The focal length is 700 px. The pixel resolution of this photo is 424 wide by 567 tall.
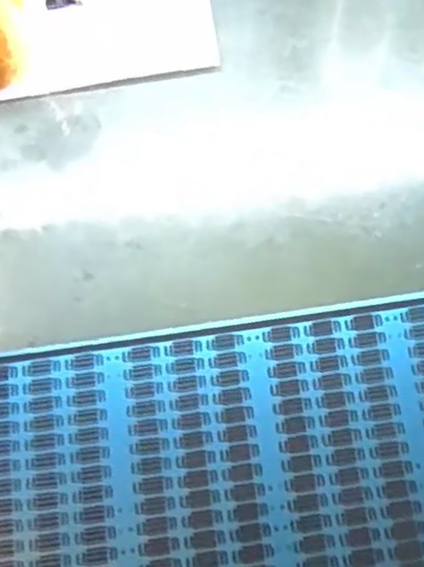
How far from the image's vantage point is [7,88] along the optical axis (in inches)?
21.58

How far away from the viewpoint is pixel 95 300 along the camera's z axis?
1.609 feet

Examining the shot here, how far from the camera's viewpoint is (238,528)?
17.03 inches

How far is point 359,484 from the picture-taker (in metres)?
0.44

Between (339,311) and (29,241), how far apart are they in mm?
224

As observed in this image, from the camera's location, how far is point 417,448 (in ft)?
1.45

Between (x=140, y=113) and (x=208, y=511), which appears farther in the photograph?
(x=140, y=113)

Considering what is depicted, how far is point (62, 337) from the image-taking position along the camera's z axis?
48.3 centimetres

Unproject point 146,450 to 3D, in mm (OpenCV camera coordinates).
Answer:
(-41, 106, 452)

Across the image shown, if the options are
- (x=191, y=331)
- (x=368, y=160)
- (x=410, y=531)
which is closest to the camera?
(x=410, y=531)

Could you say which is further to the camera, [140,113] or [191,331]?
[140,113]

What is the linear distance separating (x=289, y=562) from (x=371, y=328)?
0.16 m

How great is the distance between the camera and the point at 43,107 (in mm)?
537

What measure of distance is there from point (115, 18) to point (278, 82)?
147 millimetres

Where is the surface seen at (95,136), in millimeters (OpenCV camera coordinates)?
(-87, -110, 534)

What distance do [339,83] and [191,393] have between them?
0.27m

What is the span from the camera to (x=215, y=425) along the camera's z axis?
17.88 inches

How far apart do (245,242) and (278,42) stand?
0.567 feet

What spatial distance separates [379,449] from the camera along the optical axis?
1.454 feet

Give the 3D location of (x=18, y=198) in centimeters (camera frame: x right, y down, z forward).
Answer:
(-14.1, -6.2, 52.2)

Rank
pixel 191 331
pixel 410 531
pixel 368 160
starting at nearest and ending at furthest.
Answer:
pixel 410 531, pixel 191 331, pixel 368 160

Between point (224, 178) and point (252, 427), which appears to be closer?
point (252, 427)

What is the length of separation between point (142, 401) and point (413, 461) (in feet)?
0.58
